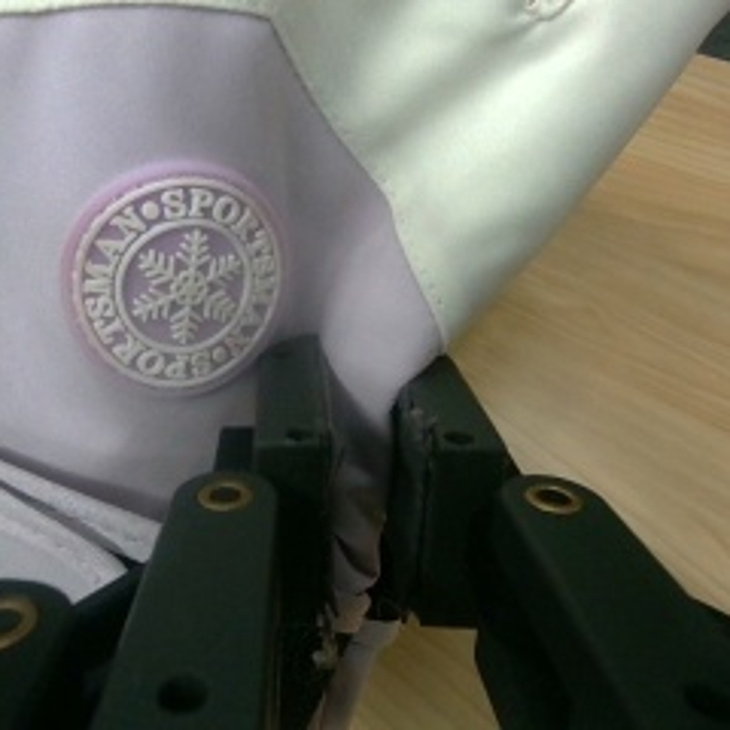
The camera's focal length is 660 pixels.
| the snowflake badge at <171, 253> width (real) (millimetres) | 28 |
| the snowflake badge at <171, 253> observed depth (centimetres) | 8.9 |
